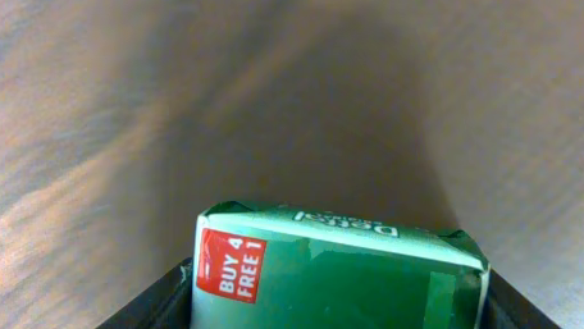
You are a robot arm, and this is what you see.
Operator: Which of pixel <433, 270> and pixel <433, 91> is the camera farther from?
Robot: Pixel <433, 91> is the farther one.
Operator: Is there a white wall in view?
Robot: No.
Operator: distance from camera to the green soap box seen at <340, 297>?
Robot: 0.074 m from the camera.
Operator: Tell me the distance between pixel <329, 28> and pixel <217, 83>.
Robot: Somewhere around 0.031 m.
